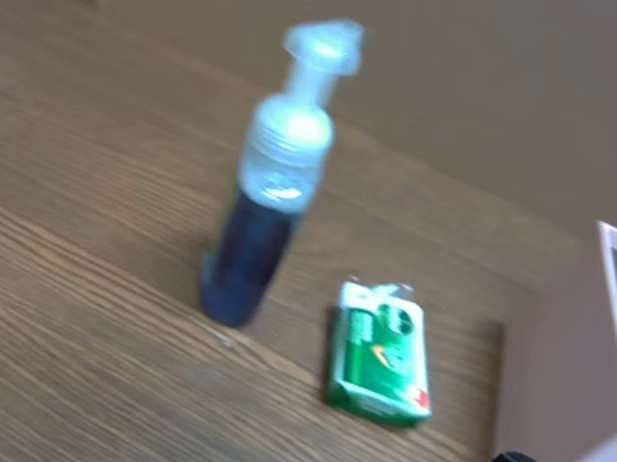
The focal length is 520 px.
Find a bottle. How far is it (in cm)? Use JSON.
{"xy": [289, 142], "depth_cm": 25.6}
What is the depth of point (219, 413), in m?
0.28
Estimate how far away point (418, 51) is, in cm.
53.6
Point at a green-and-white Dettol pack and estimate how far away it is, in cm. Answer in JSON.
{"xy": [377, 389], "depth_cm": 28.6}
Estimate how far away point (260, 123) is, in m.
0.26
